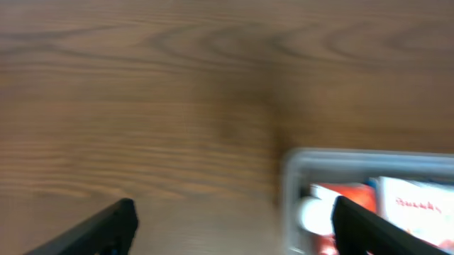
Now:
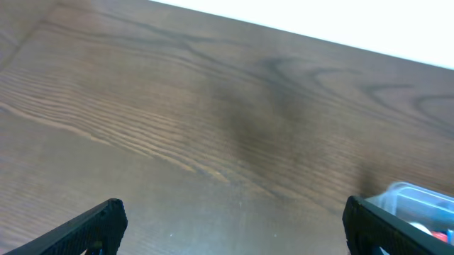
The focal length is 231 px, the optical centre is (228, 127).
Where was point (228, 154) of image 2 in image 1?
[125, 163]
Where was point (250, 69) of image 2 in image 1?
[133, 54]
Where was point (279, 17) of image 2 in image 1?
out of view
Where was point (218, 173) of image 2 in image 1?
[117, 189]
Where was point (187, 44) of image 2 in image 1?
[53, 44]
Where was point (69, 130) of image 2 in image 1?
out of view
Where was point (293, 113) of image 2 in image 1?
[192, 94]
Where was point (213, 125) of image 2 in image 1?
[101, 135]
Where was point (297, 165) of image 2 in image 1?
[206, 153]
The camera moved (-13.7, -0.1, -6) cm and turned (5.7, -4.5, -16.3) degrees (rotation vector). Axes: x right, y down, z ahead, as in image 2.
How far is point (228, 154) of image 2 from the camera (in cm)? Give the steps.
In image 1: (125, 163)
Lens distortion: small
Corrected for the turn = (125, 163) rotated by (-5.7, 4.5, 16.3) degrees = (136, 158)
Shift in x = 136 - 228 = -92 px
Pixels from centre = 136 - 228 = -92 px
Depth = (focal length * move right - pixels from centre * move ahead) / shift = (231 * (-13.7) - (-92) * (-6)) / (-92) = (-3164.7 - 552) / (-92) = -3716.7 / (-92) = 40.4 cm
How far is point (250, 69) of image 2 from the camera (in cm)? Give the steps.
In image 1: (133, 54)
Lens distortion: small
Corrected for the turn = (133, 54) rotated by (-5.7, 4.5, 16.3) degrees = (175, 60)
Shift in x = 175 - 250 = -75 px
Pixels from centre = 175 - 228 = -53 px
Depth = (focal length * move right - pixels from centre * move ahead) / shift = (231 * (-13.7) - (-53) * (-6)) / (-75) = (-3164.7 - 318) / (-75) = -3482.7 / (-75) = 46.4 cm
